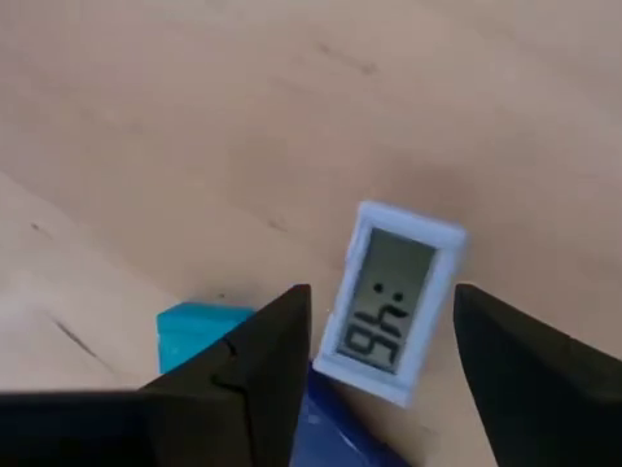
Q1. Would a person facing the camera see the teal block at (200, 334) to the right of the grey number display?
A1. yes

Q2. To decrease the gap between the grey number display and the teal block at (200, 334) by moving only the grey number display, do I sweep it left or right in the image?
A2. left

